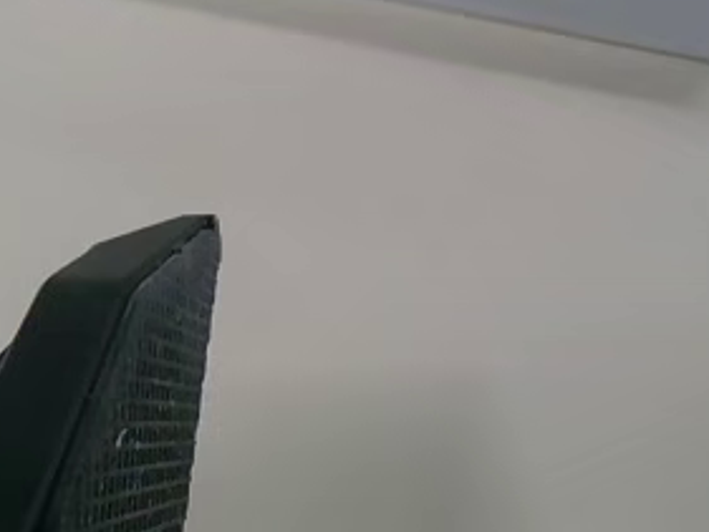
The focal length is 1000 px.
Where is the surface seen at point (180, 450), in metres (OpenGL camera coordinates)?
(-0.015, -0.016, -0.089)

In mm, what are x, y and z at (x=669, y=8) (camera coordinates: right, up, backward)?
(73, 59, -223)

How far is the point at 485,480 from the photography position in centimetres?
14.1

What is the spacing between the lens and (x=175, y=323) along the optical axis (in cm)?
8.8

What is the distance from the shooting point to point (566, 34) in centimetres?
23.1

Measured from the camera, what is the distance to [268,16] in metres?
0.228

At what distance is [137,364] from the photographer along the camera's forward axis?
0.076 m

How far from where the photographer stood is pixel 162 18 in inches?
8.82

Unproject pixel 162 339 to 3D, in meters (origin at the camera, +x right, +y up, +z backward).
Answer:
(-0.016, -0.006, -0.083)

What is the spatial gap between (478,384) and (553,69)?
0.318ft

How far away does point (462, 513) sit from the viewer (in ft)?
0.445

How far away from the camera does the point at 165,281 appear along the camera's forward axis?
3.31 inches

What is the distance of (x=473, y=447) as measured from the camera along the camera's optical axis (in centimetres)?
14.5
